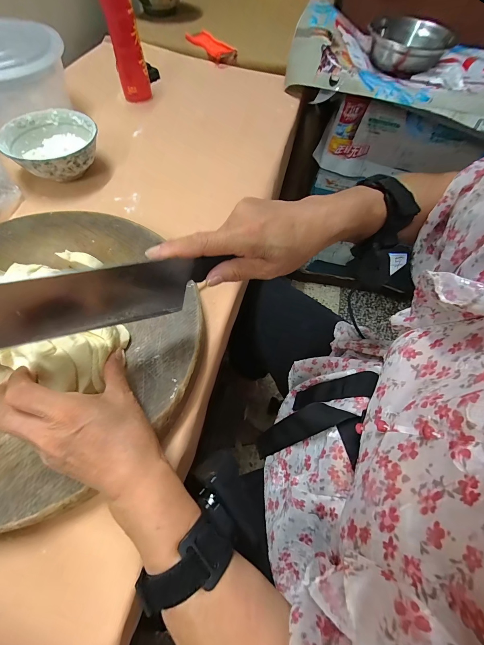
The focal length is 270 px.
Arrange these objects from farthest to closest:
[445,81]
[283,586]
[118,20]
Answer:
1. [445,81]
2. [118,20]
3. [283,586]

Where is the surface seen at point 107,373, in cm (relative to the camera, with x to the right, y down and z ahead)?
(-12.3, 4.6, 25.2)

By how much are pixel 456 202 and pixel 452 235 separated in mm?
31

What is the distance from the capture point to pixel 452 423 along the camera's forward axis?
0.590 ft

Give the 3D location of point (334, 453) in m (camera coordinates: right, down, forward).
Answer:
(0.095, 0.134, 0.290)

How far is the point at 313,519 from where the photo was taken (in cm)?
29.3

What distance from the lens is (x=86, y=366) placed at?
24.8 cm

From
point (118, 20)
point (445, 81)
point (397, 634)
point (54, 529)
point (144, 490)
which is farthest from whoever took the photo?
point (445, 81)

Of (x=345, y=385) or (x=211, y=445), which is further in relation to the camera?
(x=211, y=445)

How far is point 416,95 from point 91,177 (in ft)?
2.29

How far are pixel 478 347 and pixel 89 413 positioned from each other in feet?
0.96

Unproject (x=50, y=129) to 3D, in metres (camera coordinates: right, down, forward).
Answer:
(-0.345, -0.348, 0.473)

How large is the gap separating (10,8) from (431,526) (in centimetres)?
131.9

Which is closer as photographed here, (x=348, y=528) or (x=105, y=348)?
(x=348, y=528)

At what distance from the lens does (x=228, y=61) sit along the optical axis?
723mm

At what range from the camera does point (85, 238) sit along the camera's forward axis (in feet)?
1.17

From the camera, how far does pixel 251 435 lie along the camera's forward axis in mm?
968

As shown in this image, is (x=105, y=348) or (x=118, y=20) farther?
(x=118, y=20)

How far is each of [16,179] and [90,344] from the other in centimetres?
42.3

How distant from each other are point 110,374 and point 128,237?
20.1 centimetres

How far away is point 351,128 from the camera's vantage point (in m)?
0.69

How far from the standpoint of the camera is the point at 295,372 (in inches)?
18.35

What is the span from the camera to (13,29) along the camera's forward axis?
462 millimetres
